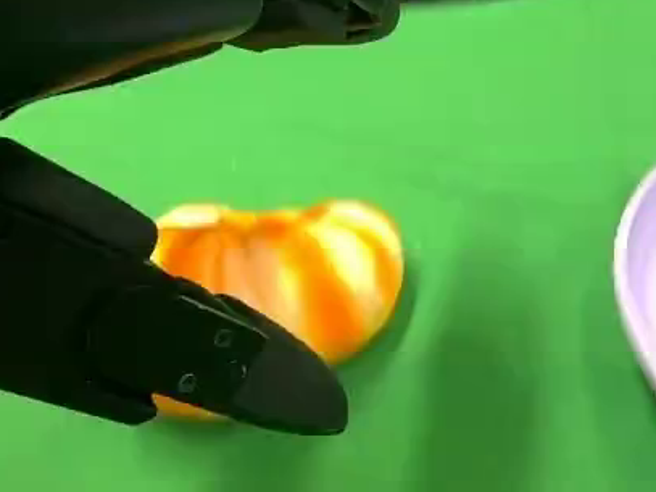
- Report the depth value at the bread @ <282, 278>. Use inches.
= 7.4
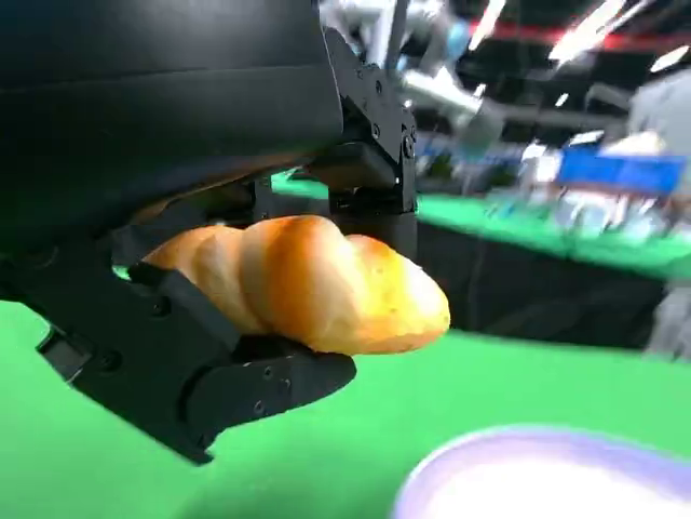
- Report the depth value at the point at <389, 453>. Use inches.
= 9.4
